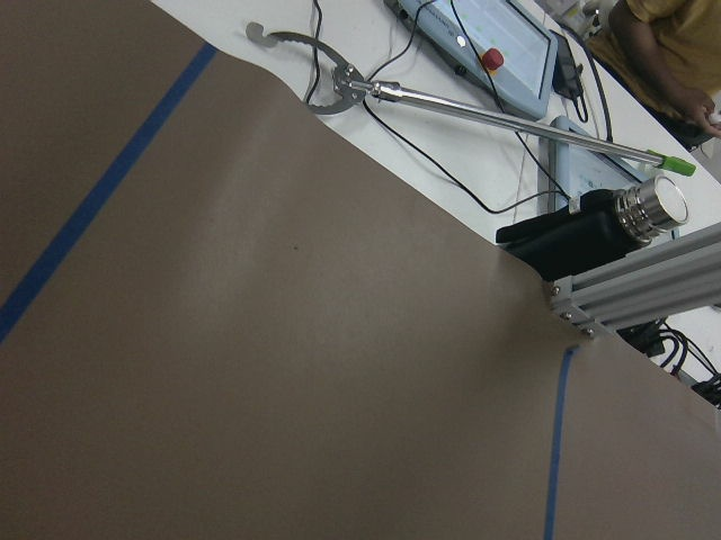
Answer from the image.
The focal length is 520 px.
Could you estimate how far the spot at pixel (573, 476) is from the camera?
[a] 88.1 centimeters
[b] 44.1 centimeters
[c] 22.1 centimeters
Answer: [b] 44.1 centimeters
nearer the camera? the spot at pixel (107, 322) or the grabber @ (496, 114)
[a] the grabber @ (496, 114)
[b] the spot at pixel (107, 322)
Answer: [b] the spot at pixel (107, 322)
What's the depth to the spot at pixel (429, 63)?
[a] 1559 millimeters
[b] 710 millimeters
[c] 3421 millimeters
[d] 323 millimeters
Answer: [b] 710 millimeters
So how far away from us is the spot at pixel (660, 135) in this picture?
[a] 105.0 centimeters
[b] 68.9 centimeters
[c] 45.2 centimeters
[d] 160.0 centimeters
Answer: [a] 105.0 centimeters
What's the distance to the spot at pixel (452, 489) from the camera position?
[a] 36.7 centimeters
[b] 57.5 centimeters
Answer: [a] 36.7 centimeters
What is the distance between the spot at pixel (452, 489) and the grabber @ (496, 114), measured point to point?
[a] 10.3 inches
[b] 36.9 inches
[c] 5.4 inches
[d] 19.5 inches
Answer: [d] 19.5 inches
